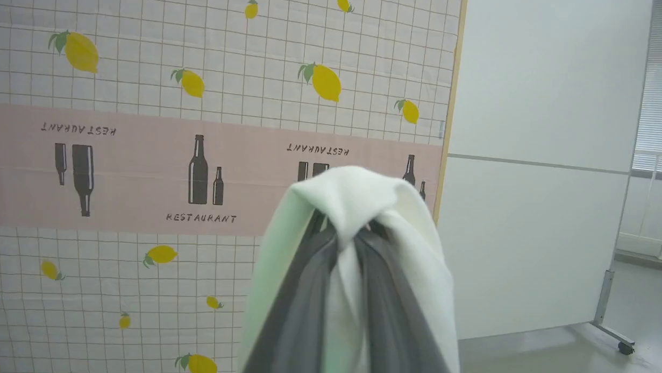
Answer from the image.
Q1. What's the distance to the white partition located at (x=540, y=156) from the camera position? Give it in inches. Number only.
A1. 47.0

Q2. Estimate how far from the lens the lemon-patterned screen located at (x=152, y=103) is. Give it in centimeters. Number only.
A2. 65.4

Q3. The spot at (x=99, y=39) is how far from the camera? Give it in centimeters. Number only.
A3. 60.8

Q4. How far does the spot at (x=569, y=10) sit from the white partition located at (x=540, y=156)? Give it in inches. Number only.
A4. 26.7

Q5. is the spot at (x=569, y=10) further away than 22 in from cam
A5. yes

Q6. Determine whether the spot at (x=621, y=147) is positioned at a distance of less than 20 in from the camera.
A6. no

